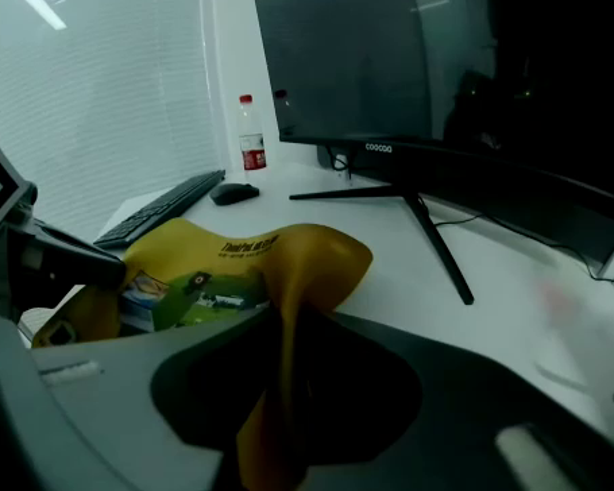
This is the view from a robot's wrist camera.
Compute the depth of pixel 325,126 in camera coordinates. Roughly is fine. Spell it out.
three hundred five millimetres
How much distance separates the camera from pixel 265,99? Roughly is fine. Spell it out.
five hundred ninety-four millimetres
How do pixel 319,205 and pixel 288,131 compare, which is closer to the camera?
pixel 319,205
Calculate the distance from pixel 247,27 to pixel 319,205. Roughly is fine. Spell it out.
six hundred ninety-two millimetres
